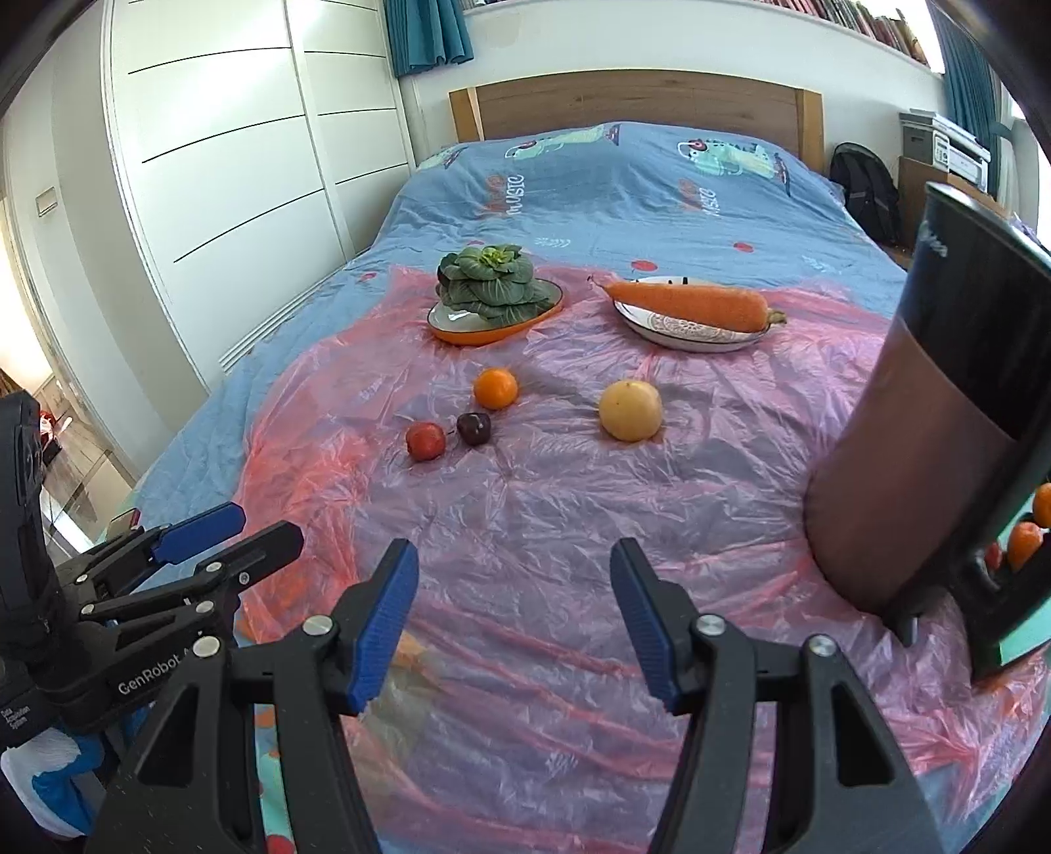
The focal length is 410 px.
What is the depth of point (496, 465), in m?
0.305
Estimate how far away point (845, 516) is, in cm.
18.1
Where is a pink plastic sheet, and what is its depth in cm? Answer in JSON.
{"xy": [523, 734], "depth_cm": 16.5}
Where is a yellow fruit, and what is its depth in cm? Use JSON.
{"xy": [629, 407], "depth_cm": 29.4}
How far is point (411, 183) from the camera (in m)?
1.076
